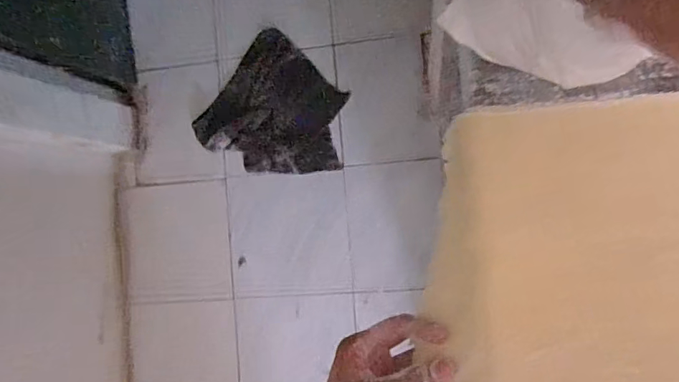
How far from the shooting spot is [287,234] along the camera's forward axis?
1233 millimetres

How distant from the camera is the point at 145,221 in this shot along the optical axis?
139.0 cm

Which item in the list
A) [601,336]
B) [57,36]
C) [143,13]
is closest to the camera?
[601,336]

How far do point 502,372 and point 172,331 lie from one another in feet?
4.197

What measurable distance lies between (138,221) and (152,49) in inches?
18.72

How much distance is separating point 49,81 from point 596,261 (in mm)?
1180

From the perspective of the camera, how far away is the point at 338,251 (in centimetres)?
119.5

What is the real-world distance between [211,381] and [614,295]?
55.05 inches

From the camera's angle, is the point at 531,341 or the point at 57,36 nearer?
the point at 531,341

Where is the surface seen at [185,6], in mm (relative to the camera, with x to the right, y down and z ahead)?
(-403, -484, 1266)

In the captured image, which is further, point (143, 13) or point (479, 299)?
point (143, 13)

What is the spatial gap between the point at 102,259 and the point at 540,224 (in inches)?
47.33

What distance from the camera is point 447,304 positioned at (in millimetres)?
380

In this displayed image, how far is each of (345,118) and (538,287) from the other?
0.868m

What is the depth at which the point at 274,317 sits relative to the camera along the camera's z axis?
4.010ft

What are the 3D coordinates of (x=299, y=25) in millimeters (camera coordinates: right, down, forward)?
(-102, -422, 1234)

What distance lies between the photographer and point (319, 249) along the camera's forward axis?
121.0cm

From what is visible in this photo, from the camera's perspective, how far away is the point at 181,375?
148.0 centimetres

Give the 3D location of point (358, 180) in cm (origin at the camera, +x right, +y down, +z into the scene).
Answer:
(4.5, -2.5, 119.1)

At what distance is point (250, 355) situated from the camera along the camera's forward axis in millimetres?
1229

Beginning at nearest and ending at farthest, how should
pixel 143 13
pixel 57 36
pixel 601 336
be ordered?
pixel 601 336 < pixel 57 36 < pixel 143 13

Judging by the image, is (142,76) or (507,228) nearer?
(507,228)

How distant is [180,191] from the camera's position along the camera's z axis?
1.437 meters
